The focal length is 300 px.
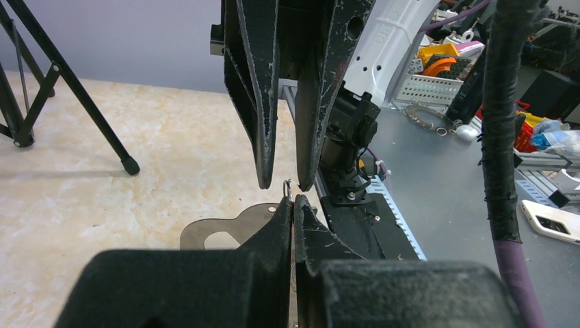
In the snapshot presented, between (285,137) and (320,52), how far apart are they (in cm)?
45.2

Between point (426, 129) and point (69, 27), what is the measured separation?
0.826m

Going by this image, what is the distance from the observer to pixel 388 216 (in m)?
0.471

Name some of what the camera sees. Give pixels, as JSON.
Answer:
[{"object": "keyring", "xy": [287, 188]}]

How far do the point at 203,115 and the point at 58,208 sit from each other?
295mm

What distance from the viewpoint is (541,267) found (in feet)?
1.496

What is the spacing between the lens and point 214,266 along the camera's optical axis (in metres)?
0.033

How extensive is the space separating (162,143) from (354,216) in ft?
1.118

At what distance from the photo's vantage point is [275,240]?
0.295 feet

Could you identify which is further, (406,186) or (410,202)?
(406,186)

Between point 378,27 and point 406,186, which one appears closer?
point 378,27

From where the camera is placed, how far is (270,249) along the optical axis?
8.2cm

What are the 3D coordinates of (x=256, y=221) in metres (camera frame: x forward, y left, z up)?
(0.413, 0.054, -0.081)

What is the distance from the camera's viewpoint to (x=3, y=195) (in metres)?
0.361

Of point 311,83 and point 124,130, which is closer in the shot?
point 311,83

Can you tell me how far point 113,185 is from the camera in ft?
1.341

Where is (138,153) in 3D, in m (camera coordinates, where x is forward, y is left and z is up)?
(0.469, 0.249, 0.017)

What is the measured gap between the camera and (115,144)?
400 mm
